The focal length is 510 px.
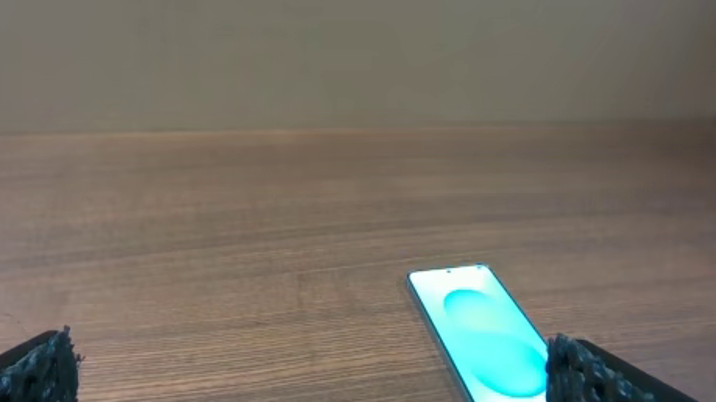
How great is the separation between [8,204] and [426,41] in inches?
18.88

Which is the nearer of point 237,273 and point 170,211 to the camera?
point 237,273

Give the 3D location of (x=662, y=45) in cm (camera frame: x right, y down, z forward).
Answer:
(41.5, -21.3, 71.1)

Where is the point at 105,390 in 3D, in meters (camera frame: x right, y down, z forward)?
(-0.145, 0.109, 0.282)

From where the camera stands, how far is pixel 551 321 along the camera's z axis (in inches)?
14.75

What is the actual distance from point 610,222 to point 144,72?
20.08 inches

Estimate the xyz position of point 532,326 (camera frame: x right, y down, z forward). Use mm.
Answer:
(118, 85, 355)

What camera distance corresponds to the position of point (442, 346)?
1.119 ft

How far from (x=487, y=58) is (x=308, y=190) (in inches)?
12.34

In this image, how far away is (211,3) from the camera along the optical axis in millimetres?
527

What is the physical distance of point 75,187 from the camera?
1.506ft

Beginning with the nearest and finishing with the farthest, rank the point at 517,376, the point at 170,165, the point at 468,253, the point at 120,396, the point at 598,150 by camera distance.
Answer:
the point at 120,396 < the point at 517,376 < the point at 468,253 < the point at 170,165 < the point at 598,150

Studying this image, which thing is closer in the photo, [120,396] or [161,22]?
[120,396]

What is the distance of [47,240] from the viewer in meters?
0.39

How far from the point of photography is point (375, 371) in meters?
0.32

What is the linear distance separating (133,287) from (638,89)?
71.4 cm

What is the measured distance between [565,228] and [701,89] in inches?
18.10

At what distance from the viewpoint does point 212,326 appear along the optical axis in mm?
333

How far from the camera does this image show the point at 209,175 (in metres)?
0.51

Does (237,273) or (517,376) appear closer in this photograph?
(517,376)

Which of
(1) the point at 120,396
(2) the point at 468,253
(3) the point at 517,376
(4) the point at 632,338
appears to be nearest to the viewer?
(1) the point at 120,396

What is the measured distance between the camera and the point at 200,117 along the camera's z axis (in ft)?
1.93

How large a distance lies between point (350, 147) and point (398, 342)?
30.0cm
